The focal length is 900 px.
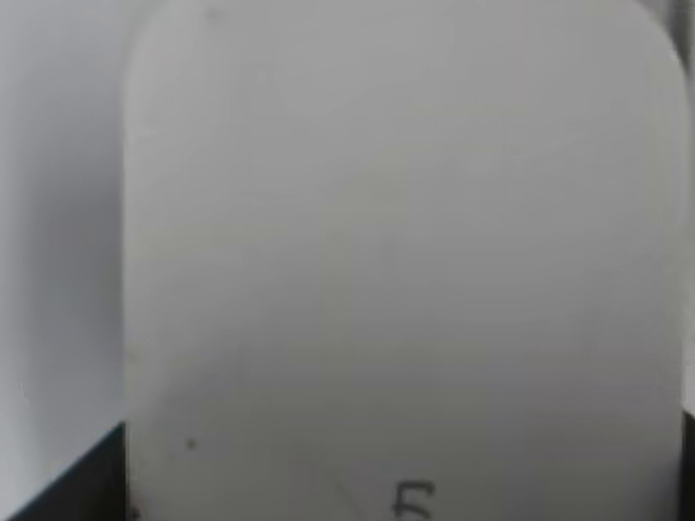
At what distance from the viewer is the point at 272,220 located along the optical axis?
9.3 centimetres

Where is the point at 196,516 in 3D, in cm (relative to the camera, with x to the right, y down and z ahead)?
(-1.5, 2.6, 9.4)

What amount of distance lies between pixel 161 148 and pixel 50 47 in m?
0.047

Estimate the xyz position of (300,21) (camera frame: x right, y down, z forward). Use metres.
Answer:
(-0.005, -0.024, 0.093)

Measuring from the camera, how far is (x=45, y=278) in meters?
0.135

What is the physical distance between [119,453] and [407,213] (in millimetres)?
43

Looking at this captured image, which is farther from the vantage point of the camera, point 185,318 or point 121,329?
point 121,329

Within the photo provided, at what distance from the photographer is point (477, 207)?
0.092 meters

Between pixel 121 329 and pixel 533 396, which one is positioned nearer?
pixel 533 396

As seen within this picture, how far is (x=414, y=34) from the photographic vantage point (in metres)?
0.093

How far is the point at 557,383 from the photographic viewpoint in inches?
3.66

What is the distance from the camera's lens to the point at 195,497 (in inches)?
3.70

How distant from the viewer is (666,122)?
0.306ft

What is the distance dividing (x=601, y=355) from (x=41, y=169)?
8.3cm

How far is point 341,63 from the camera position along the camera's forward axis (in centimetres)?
9.3

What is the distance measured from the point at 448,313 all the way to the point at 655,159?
0.027 meters

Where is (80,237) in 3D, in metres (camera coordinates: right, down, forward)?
(-0.038, -0.003, 0.134)

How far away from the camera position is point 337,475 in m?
0.093

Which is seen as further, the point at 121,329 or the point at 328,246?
the point at 121,329
